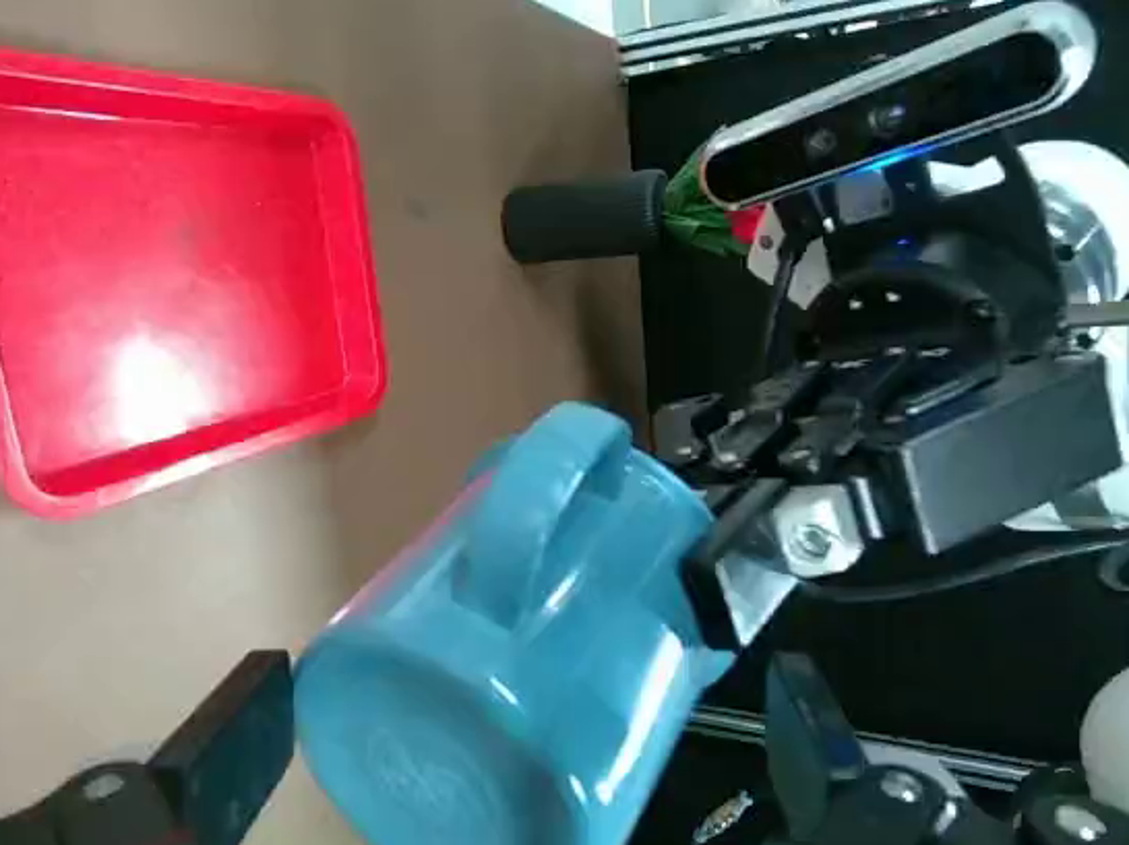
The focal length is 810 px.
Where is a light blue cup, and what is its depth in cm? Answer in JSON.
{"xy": [495, 701], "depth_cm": 13.1}
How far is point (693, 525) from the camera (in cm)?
17.1
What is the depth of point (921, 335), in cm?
23.4
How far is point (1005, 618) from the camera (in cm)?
122.4
